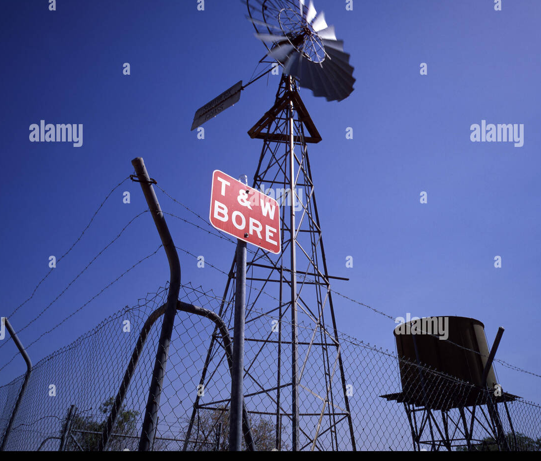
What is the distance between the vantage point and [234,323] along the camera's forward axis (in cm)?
290

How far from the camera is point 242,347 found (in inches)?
111

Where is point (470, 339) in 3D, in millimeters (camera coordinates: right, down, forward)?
(5917, 3200, 12205)

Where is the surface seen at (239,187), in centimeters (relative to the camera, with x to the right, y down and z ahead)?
(-25, -36, 342)

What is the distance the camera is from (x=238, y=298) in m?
3.02

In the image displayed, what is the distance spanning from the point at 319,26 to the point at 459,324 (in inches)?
393

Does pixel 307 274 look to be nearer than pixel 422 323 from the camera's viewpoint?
Yes

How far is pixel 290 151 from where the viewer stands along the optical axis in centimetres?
1058

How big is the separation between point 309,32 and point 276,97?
6.79ft

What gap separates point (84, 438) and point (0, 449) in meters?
3.50

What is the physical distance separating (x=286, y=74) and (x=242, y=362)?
997 centimetres

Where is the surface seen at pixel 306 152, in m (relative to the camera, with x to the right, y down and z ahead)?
(1.07, -2.32, 12.19)

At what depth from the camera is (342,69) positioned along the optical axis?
12.6 m

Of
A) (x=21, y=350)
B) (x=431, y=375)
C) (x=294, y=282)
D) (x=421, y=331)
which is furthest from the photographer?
(x=421, y=331)

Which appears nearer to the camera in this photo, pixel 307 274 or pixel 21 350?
pixel 21 350

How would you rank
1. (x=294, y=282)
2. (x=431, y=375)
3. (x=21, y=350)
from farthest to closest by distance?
(x=431, y=375)
(x=294, y=282)
(x=21, y=350)

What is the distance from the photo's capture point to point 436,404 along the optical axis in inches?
423

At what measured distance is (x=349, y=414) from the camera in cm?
965

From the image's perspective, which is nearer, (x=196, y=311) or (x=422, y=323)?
(x=196, y=311)

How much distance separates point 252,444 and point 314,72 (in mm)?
10319

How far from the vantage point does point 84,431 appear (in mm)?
6519

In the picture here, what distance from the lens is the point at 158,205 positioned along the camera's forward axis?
3.40 m
